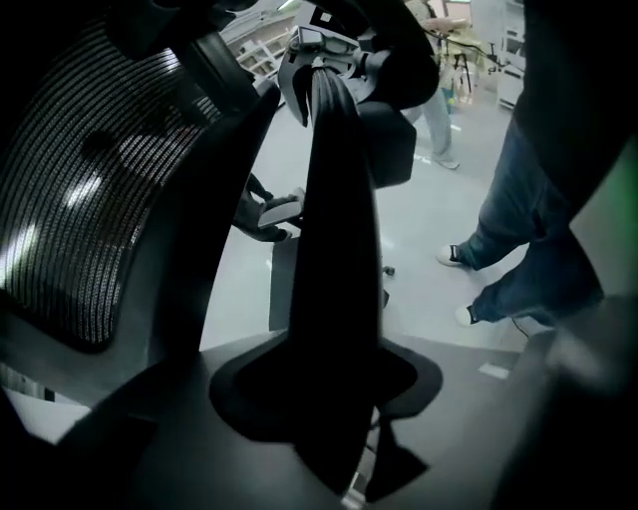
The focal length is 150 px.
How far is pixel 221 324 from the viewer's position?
1.580 meters

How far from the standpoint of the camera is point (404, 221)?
3.367ft

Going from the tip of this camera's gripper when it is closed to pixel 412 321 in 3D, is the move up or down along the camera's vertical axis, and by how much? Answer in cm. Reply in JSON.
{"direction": "down", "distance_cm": 36.1}

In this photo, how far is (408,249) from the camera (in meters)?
0.958

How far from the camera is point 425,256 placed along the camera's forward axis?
0.892 metres

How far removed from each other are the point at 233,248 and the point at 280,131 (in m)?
2.652

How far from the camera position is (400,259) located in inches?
37.92

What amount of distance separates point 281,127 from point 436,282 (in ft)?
12.675

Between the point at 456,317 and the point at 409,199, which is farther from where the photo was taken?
the point at 409,199

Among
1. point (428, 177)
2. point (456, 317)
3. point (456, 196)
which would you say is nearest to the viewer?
point (456, 317)

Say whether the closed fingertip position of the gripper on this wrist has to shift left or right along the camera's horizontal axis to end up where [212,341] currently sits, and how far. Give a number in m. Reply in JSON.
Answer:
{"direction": "left", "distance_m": 1.450}

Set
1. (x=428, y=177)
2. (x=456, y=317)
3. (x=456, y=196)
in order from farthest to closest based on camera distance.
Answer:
(x=428, y=177) → (x=456, y=196) → (x=456, y=317)

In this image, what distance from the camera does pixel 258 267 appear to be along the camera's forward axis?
152.4 centimetres

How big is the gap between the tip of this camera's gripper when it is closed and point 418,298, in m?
0.976

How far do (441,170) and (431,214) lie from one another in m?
0.485

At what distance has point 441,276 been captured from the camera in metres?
0.810

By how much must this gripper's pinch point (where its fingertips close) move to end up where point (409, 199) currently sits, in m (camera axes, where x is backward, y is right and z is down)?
(-0.946, 0.696, -0.495)

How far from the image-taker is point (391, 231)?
104.9 centimetres

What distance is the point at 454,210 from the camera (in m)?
0.870

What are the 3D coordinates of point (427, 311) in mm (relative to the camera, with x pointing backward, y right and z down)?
(-790, 662, 350)

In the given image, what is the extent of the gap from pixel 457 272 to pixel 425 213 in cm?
47.7

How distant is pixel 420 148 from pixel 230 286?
8.463ft

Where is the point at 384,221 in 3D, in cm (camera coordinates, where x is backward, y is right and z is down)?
(-109.5, 49.1, -25.9)

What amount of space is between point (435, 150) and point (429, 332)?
158.4 centimetres

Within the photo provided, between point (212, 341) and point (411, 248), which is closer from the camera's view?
point (411, 248)

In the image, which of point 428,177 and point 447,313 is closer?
point 447,313

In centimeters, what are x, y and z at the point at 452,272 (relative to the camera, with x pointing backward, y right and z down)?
(-78.1, 84.1, 11.1)
